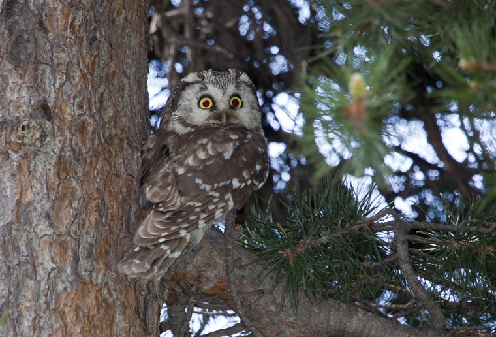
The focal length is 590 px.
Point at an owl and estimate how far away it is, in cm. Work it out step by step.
Pixel: (196, 165)
Edges: (145, 277), (239, 71)
Size in pixels = sqrt((239 - 145)**2 + (277 - 71)**2) = 226 px
Real size ~ 22.5 cm
Distance = focal length * real size / size in pixels = 590 * 22.5 / 226 = 58.7 cm
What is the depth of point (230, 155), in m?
0.594
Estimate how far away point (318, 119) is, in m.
0.380
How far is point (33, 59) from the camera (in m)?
0.493
